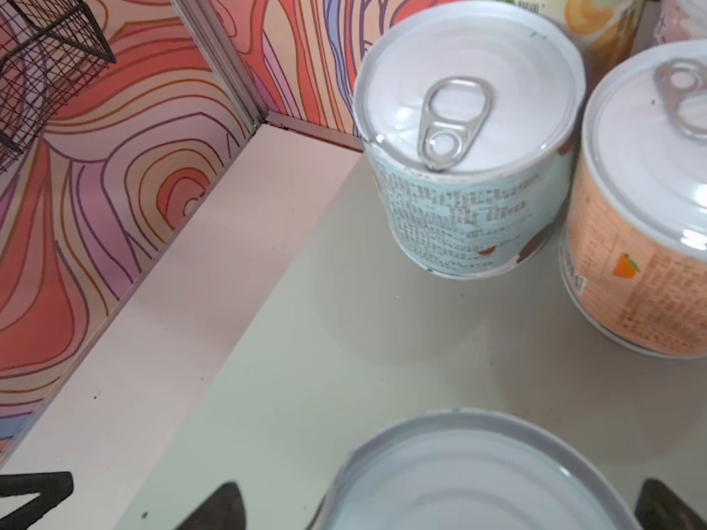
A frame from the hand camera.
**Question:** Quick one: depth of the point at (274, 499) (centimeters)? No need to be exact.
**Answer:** 16 cm.

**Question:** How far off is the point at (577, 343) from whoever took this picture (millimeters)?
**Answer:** 147 mm.

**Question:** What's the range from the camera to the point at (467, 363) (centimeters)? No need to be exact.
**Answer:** 16 cm.

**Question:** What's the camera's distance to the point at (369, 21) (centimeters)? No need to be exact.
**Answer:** 55 cm.

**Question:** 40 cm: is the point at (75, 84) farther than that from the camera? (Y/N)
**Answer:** Y.

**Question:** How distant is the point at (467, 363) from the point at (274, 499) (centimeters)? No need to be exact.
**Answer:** 8 cm.

